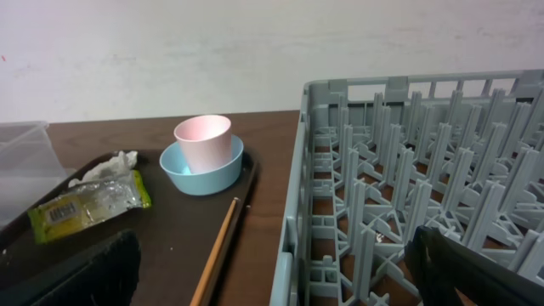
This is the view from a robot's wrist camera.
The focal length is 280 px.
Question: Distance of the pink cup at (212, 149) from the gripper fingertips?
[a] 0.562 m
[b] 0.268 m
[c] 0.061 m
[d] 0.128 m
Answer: b

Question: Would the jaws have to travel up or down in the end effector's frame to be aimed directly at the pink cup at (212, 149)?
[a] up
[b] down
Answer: b

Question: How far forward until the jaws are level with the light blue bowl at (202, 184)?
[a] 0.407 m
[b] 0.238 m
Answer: b

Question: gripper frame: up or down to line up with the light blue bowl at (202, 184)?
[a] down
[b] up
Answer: a

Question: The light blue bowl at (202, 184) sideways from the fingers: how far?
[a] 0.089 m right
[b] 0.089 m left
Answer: b

